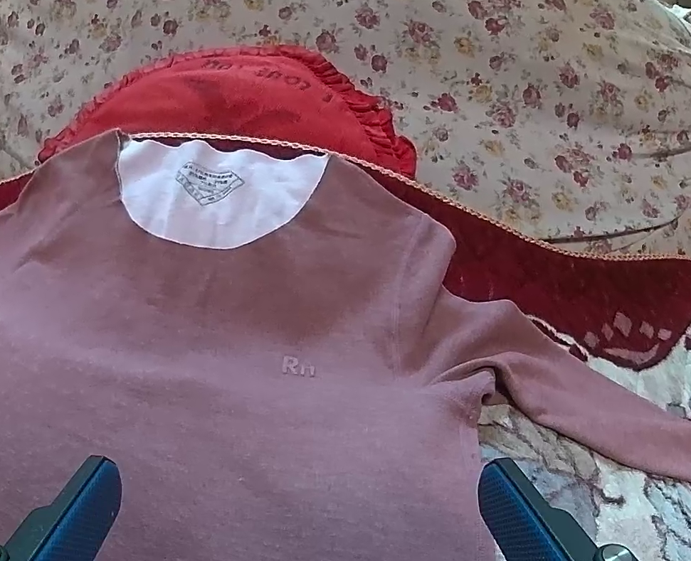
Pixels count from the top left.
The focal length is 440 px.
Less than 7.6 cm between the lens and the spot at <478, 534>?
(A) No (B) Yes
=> A
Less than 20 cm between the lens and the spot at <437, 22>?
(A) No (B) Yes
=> A
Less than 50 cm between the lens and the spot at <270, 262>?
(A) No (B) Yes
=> B
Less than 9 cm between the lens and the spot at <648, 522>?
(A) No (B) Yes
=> A
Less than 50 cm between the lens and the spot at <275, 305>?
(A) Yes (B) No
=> A
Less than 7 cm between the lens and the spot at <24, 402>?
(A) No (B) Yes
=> A
